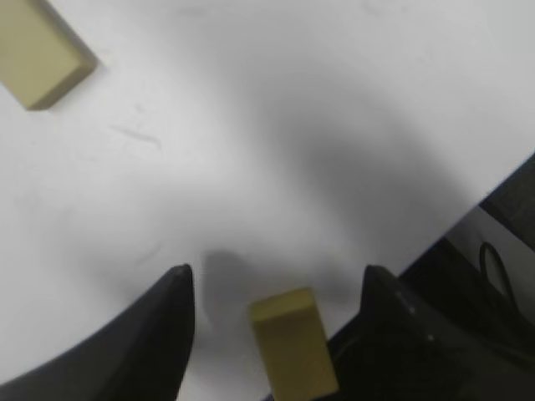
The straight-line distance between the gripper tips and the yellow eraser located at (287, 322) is 2 cm.
